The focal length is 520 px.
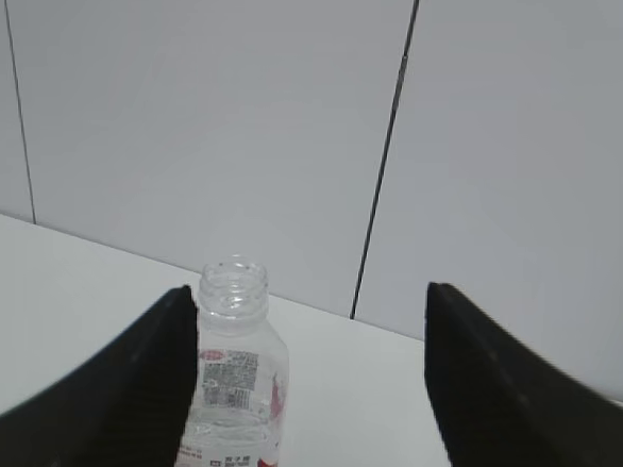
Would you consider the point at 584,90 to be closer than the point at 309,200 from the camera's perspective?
Yes

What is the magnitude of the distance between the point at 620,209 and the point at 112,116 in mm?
476

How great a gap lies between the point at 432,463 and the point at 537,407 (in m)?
0.385

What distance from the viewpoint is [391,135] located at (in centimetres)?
44.7

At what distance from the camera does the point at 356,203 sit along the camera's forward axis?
1.608 ft

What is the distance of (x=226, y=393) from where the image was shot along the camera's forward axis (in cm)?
23.8

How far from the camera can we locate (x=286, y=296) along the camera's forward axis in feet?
1.881

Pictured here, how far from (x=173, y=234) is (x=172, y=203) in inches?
1.55

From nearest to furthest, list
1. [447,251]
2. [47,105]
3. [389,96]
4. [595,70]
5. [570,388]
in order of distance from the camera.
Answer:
[570,388] < [595,70] < [389,96] < [447,251] < [47,105]

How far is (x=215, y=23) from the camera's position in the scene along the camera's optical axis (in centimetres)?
45.0

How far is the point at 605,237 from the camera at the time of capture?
1.413ft

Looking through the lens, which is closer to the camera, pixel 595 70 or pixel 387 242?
pixel 595 70

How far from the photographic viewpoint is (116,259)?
1.968 feet

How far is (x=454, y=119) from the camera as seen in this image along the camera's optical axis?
424mm

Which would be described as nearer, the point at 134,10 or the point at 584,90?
the point at 584,90

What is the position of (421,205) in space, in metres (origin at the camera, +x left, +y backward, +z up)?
(-0.099, -0.470, 0.025)

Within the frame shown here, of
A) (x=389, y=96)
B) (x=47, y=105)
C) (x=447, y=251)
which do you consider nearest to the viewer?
(x=389, y=96)

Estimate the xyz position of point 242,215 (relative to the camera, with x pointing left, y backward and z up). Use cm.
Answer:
(7.1, -54.0, 1.9)

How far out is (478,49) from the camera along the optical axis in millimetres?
392

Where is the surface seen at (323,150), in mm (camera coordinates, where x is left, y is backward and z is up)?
(-11, -475, 76)

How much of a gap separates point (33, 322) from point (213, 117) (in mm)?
257

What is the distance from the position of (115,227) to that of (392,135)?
34.7 cm

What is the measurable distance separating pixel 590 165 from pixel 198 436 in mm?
348
